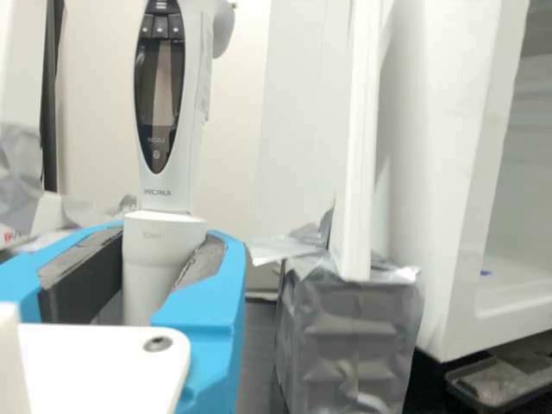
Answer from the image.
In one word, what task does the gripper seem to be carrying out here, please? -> Pipetting
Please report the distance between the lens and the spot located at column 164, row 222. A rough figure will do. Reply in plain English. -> The camera is 11 centimeters from the spot located at column 164, row 222.
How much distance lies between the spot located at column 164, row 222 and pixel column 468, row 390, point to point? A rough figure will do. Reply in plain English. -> I'd say 30 centimeters.
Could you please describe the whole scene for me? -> A white handheld device with a dark, pointed oval panel and buttons stands upright between blue and grey padded parts at the left. Beside it, a silvery, foil-like wrapped block sits next to a white upright panel. A white open-fronted cabinet or box is on the right, with a pale wall behind everything.
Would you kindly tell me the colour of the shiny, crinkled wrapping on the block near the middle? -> Silvery grey
